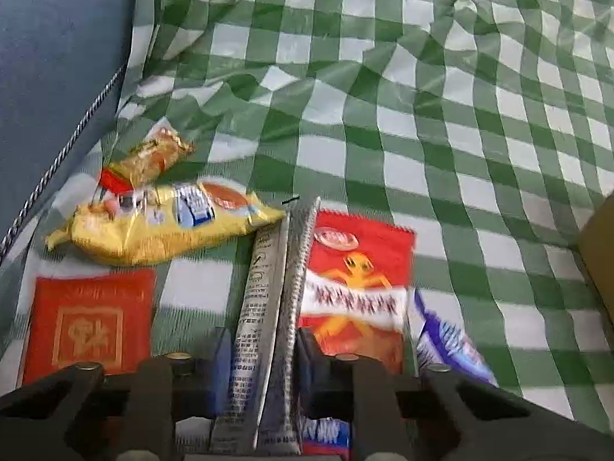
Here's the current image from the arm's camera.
Q1. For the longest reach from an image edge to the small orange bar located at column 154, row 157, should the arm enter from the right or left edge?
A1. Right.

Q2. Measuring sideways from the red square packet located at column 89, row 322, which edge of the frame, right or left, could a ruler reach only in the longest distance?
A2. Right.

Q3. If this photo were flipped upside down, would the yellow biscuit packet located at column 163, row 228 appear below the small orange bar located at column 154, row 157?
A3. No.

